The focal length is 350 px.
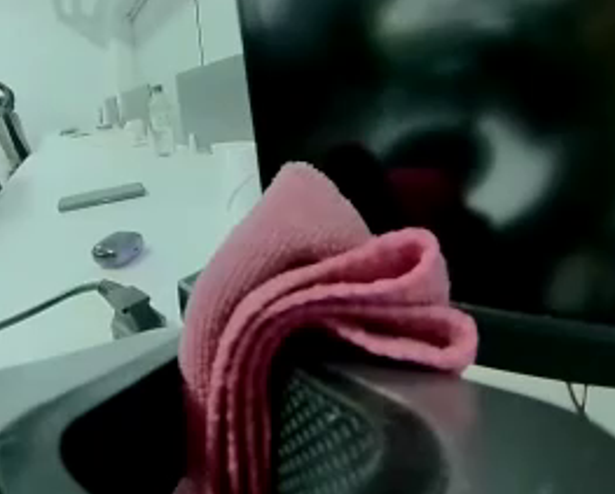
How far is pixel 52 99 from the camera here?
278.6 centimetres

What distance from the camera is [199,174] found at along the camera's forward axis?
29.59 inches

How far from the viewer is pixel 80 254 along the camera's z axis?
0.396 metres

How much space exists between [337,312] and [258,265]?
0.074 ft

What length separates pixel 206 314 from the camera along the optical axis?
0.086m

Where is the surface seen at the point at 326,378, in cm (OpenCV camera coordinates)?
(0.5, 3.0, 8.4)

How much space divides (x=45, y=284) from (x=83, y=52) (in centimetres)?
389.0

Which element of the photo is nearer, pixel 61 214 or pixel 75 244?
pixel 75 244

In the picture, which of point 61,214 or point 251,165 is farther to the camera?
point 61,214

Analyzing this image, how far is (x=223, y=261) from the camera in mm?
90

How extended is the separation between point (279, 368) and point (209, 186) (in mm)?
606

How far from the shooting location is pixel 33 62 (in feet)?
8.430

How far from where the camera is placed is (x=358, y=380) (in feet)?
0.266

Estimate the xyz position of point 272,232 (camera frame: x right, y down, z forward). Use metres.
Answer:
(-0.009, -0.004, 0.093)

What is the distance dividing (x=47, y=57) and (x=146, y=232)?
3.785m

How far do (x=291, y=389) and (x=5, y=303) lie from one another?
0.357 m

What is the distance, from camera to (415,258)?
0.323ft

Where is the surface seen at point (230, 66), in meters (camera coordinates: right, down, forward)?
(-0.166, -0.408, 0.719)

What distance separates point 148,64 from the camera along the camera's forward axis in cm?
241.0
